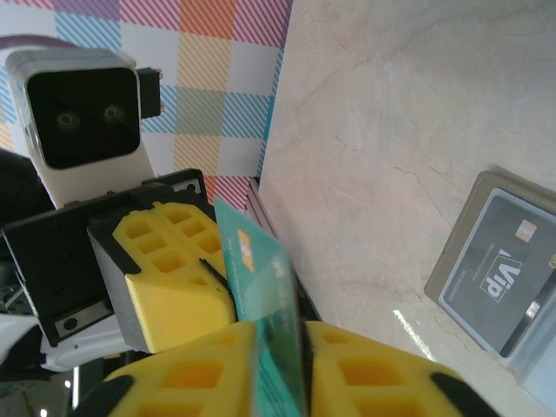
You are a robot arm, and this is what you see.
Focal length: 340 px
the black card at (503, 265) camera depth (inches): 8.1
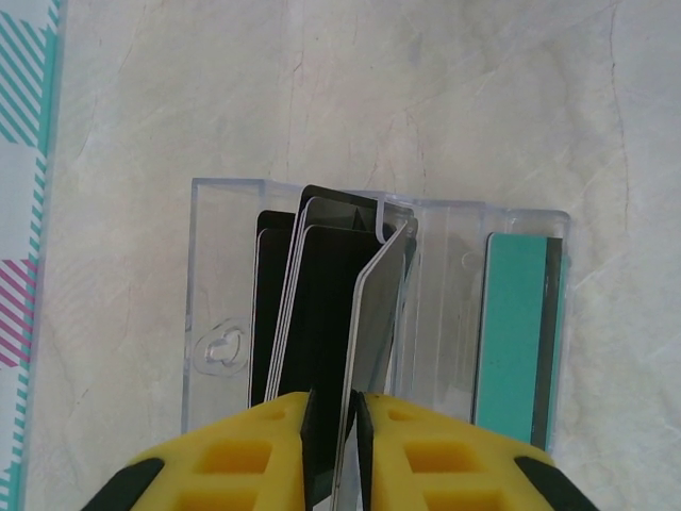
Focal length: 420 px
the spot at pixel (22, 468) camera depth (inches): 12.7
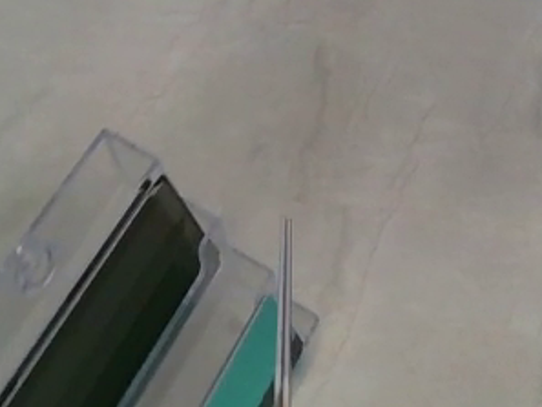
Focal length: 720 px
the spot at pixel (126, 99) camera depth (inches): 14.7
